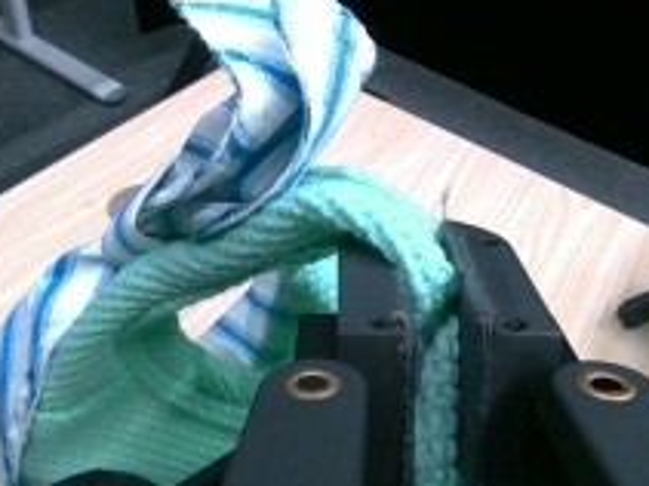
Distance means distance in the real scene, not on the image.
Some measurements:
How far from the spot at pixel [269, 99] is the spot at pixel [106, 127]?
64.1 inches
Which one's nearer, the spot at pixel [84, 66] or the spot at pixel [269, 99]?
The spot at pixel [269, 99]
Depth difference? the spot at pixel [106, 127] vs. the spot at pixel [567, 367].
61.2 inches
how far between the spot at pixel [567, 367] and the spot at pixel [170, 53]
76.1 inches
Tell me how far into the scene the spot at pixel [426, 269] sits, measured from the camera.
3.7 inches
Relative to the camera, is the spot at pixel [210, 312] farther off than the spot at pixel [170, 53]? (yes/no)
No
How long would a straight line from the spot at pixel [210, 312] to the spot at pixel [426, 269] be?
14.2 inches
